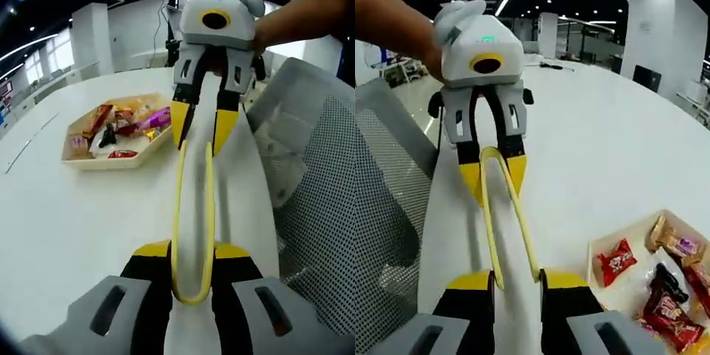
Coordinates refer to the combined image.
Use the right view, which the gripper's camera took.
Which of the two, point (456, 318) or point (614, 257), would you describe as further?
point (614, 257)

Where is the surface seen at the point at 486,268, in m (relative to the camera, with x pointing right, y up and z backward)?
(-0.039, -0.079, -0.147)

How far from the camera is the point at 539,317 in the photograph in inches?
4.68

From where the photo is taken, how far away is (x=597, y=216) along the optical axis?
0.660 ft

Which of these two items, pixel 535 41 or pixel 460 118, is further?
pixel 535 41

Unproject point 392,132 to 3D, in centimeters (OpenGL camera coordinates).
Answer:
(-19.2, 6.6, -20.4)

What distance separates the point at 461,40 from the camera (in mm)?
109

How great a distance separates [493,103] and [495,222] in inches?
4.98

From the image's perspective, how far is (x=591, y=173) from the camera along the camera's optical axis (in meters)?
0.259

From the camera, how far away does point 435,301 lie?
0.380 feet

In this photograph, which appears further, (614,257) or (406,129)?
(406,129)

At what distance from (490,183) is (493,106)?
93 millimetres

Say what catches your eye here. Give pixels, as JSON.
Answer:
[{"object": "wrapped snacks", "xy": [669, 301]}]

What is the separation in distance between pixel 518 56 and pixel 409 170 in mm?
196

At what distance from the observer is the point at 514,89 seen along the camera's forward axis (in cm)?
18.2

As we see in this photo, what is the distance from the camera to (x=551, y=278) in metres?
0.089

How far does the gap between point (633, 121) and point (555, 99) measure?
0.750 ft

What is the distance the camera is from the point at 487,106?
425 millimetres
